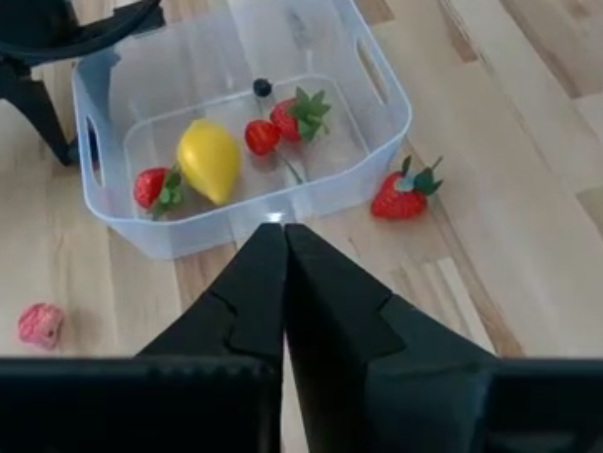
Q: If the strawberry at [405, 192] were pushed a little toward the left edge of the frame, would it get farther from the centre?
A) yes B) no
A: B
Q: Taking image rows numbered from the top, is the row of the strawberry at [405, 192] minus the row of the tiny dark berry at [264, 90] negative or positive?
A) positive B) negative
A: A
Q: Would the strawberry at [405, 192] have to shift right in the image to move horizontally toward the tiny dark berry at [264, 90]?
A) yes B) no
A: B
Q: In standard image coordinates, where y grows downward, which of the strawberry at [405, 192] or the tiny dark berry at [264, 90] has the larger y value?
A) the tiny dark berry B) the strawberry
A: B
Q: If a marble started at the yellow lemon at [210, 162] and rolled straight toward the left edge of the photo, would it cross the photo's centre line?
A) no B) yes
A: A
